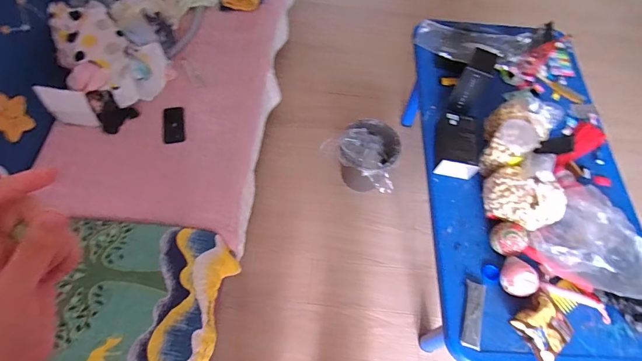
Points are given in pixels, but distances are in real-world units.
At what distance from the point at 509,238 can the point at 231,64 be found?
1.09 m

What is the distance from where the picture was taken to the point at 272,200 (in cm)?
146.0

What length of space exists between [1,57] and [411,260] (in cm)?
149.4

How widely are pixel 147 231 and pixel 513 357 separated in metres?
1.00

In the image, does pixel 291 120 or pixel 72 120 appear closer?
pixel 72 120

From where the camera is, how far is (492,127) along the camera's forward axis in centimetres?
113.9

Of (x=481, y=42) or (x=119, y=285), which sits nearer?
(x=119, y=285)

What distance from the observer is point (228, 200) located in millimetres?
1230

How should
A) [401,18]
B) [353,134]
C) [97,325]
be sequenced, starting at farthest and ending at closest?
[401,18] > [353,134] > [97,325]

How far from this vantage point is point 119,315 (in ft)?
3.20

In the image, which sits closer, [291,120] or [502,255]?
[502,255]

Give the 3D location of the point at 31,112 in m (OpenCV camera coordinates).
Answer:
(-0.863, -0.203, 1.131)

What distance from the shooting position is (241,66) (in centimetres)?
140.6

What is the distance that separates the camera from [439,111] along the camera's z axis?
47.20 inches

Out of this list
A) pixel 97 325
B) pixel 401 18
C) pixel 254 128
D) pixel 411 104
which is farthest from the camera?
pixel 401 18

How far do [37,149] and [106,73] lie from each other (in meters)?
0.31

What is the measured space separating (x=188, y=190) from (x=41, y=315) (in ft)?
3.20

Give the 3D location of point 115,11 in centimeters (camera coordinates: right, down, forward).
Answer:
(-70.9, -58.4, 131.0)

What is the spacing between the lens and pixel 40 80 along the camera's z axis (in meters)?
1.18

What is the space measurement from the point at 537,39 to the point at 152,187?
1264 mm

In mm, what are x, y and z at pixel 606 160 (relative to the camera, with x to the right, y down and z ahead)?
(884, -62, 1172)

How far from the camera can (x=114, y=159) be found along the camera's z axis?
3.811 feet

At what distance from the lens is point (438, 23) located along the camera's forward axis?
4.298 feet
